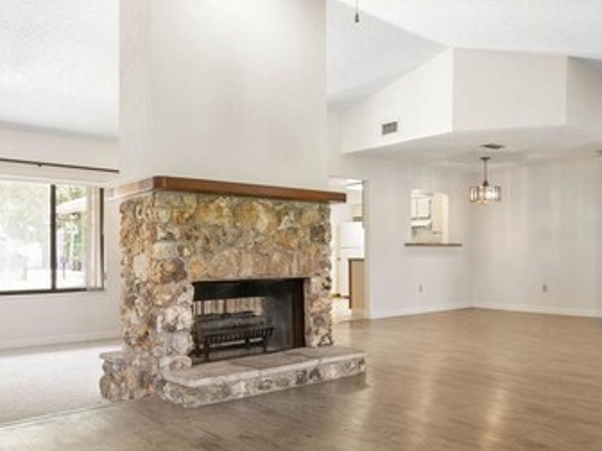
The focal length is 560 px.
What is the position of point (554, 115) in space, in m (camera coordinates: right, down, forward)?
(2.89, -1.25, 6.10)

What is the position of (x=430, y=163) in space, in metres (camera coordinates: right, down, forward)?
(2.18, -1.01, 9.13)

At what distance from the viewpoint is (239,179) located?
4.33 m

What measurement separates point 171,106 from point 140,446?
224 cm

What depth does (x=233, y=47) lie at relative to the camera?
4.39 metres

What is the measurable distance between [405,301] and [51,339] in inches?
196

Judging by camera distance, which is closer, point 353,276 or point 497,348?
point 497,348

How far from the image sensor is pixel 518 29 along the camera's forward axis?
5353mm

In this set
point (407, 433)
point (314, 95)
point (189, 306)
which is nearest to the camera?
point (407, 433)

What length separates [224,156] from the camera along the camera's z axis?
4.28m

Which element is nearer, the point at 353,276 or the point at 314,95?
the point at 314,95

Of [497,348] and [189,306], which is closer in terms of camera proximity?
[189,306]

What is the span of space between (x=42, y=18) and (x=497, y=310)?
7.49 m

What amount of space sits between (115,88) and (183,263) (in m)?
3.05

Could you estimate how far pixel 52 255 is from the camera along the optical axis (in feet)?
25.5

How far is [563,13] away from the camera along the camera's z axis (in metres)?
4.69

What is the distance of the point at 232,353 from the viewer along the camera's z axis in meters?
4.54

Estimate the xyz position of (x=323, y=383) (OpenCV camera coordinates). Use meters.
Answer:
(0.18, 1.18, 4.09)

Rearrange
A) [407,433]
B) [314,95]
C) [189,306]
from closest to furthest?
[407,433], [189,306], [314,95]

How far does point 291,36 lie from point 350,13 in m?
1.11

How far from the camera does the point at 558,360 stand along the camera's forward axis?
4.71m

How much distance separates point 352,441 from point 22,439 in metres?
1.74

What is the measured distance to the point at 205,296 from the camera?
4.33 m
